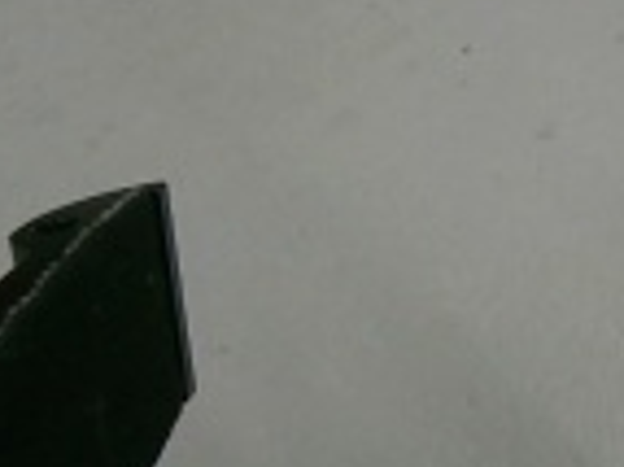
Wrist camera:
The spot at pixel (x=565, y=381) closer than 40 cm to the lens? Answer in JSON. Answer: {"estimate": true}
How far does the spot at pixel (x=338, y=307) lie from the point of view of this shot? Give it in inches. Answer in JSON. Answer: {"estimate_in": 6.9}
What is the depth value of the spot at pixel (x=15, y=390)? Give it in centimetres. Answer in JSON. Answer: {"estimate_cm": 7.6}
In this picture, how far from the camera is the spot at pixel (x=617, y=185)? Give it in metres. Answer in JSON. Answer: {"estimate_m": 0.186}
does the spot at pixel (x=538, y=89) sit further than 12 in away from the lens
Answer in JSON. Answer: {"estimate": false}
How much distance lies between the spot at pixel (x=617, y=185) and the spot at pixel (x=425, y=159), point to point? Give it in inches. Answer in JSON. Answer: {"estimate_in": 1.6}
